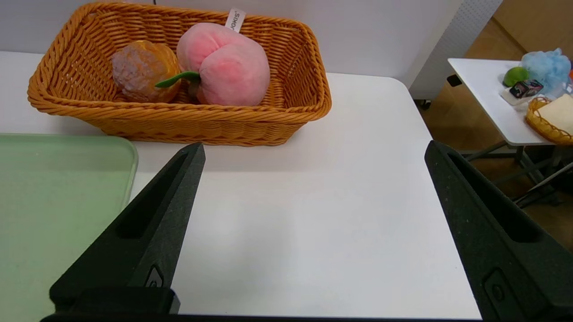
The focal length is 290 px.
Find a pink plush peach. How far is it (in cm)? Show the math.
Location: (220, 54)
Edges: (178, 61), (269, 67)
Apparent size = √((269 - 178)² + (67 - 61)²) = 91 px
True size ≈ 10.7 cm
Depth = focal length · true size / apparent size = 290 · 10.7 / 91 = 34.1 cm
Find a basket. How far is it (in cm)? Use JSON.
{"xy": [72, 90], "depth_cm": 31.6}
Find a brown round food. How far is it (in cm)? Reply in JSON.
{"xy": [144, 63], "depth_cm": 32.0}
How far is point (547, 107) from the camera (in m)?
0.896
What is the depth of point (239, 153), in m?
0.375
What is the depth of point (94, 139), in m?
0.339
